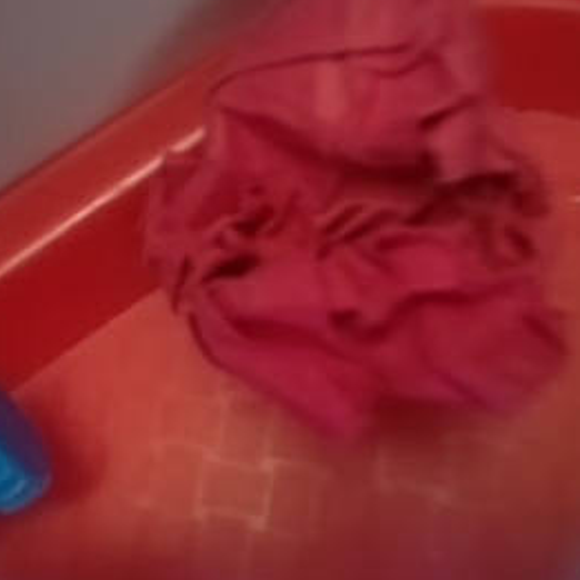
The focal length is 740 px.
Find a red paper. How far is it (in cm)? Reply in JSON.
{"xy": [345, 267], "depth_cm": 6.9}
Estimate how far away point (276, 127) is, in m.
0.08
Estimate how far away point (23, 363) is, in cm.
10.3
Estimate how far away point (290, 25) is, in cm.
7.4
